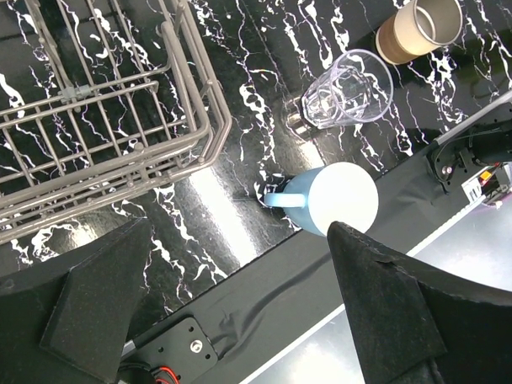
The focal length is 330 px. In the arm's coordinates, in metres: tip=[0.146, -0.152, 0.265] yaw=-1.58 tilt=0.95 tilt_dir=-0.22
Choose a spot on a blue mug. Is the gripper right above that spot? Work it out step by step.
Blue mug: pixel (337, 192)
Going straight down, the gripper lands at: (181, 212)
Offset right in the picture: about 0.148 m
Offset up in the picture: about 0.023 m
Picture right, in the arm's axes = (cos(yaw), sin(yaw)) = (cos(-1.58), sin(-1.58)) = (-0.009, -1.000)
Picture up, in the arm's axes = (-sin(yaw), cos(yaw)) = (1.000, -0.009)
Move = offset right * picture right + offset up * picture up = 0.148 * (-0.009, -1.000) + 0.023 * (1.000, -0.009) = (0.022, -0.148) m
Goal = tip + move = (0.146, -0.152) + (0.022, -0.148) = (0.168, -0.300) m
Length of the move = sqrt(0.022^2 + (-0.148)^2) = 0.150 m
Lined up (within 0.02 m)? 0.150 >= 0.02, so no
